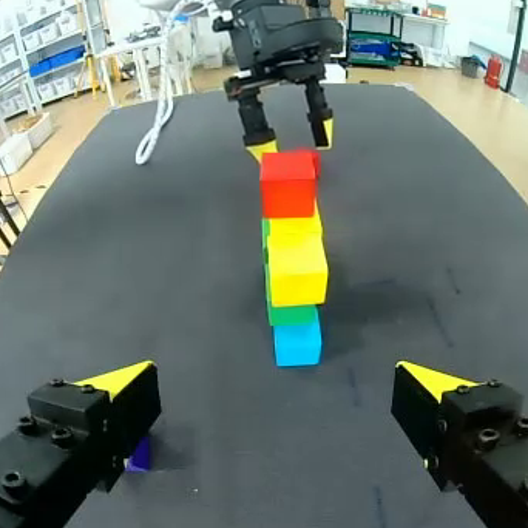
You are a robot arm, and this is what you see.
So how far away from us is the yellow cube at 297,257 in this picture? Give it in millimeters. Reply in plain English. The yellow cube at 297,257 is at a depth of 175 mm.
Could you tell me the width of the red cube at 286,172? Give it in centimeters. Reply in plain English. Width-wise, the red cube at 286,172 comes in at 3.0 cm.
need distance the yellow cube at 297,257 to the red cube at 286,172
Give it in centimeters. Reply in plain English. A string stretched from the yellow cube at 297,257 to the red cube at 286,172 would measure 4.8 cm.
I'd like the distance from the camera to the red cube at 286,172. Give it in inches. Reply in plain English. Measured from the camera, the red cube at 286,172 is 7.1 in away.
